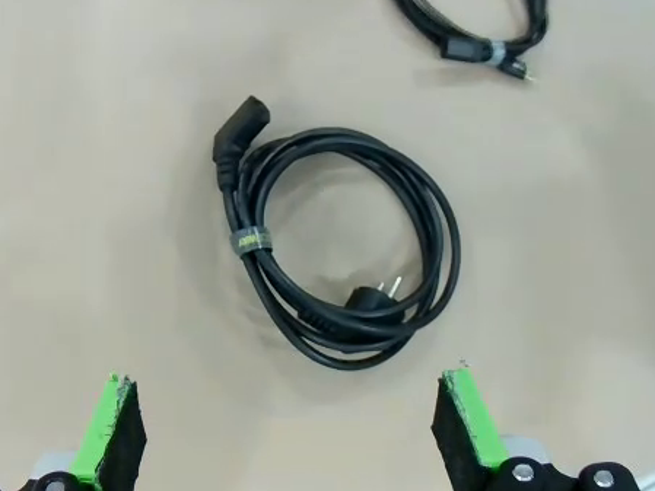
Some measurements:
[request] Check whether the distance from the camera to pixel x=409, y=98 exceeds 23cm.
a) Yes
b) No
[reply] a
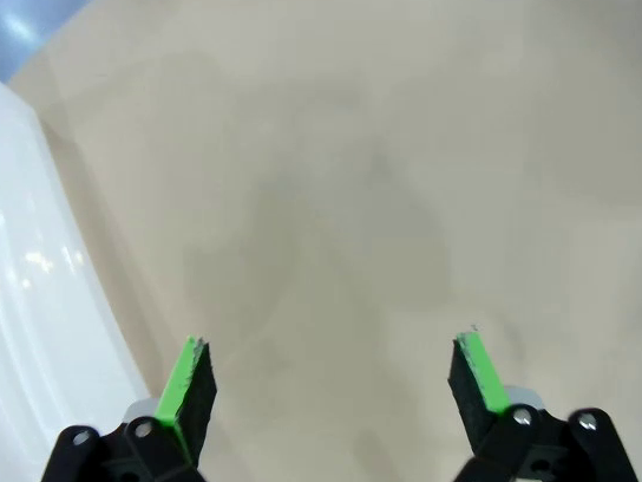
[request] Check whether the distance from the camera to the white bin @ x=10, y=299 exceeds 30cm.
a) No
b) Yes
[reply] a
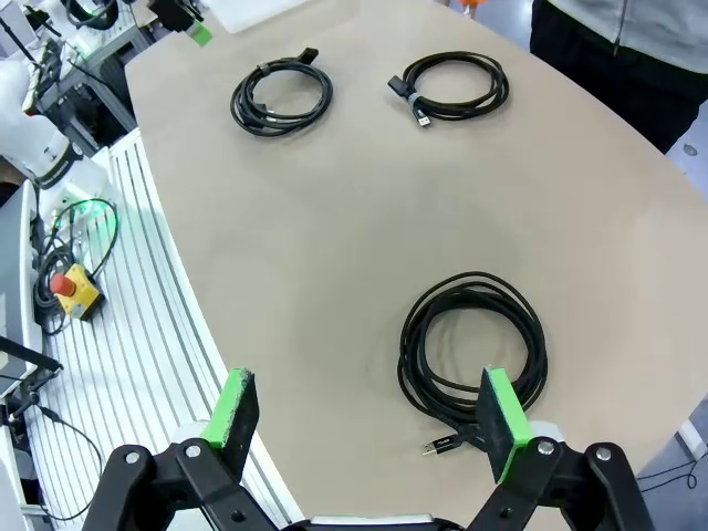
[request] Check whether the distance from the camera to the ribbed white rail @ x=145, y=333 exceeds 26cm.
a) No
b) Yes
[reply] b
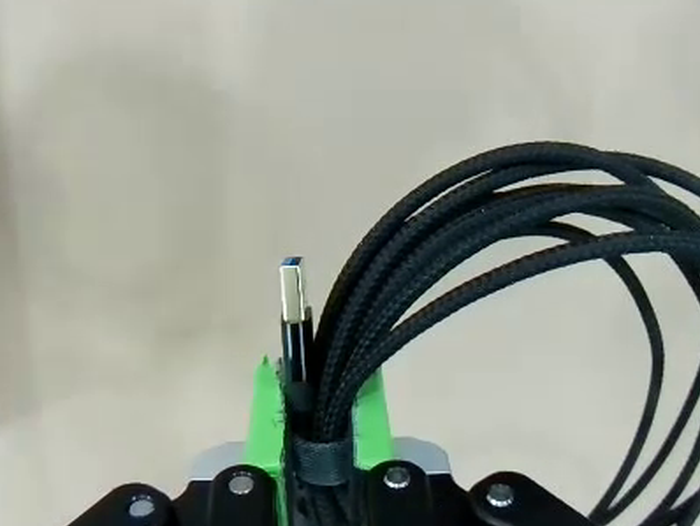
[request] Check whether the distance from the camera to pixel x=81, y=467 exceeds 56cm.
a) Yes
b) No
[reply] b
